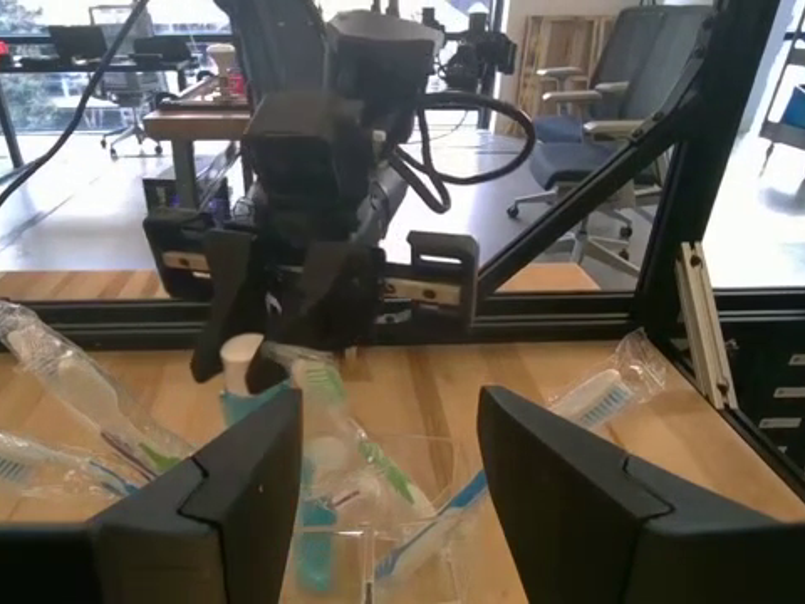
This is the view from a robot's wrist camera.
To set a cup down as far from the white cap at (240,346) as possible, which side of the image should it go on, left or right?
right
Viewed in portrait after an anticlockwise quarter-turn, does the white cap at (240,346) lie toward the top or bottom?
bottom
